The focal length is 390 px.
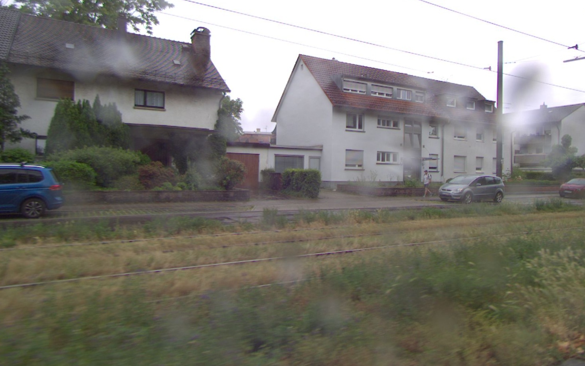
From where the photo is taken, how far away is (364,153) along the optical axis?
101 feet

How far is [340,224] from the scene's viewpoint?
1115 centimetres

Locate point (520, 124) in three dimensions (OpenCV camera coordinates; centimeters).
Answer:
(3467, -856, 5899)

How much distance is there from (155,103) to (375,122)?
1684 cm

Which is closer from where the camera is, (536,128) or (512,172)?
(512,172)

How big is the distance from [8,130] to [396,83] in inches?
1075

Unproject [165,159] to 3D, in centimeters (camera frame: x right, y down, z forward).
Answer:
(-759, -137, 2349)

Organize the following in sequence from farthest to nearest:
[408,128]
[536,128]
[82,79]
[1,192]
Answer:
[536,128] > [408,128] > [82,79] > [1,192]

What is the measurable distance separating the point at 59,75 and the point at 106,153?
5.94m

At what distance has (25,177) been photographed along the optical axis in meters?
12.5

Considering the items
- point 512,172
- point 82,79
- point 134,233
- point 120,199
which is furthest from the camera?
point 512,172

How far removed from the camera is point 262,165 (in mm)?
28062

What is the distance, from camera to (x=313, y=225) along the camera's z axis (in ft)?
35.4

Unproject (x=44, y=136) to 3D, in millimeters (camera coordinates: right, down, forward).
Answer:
(-12951, -2320, 20590)

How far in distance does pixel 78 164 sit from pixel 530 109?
65288 millimetres

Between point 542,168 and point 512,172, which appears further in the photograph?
point 542,168

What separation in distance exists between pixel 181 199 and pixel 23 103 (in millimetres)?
9468

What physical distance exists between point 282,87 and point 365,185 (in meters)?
14.1

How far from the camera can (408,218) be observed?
498 inches

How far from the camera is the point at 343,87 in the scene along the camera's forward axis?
34.1 meters

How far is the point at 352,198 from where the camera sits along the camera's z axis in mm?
21070

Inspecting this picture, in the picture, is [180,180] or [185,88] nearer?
[180,180]

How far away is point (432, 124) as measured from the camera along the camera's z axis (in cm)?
3492
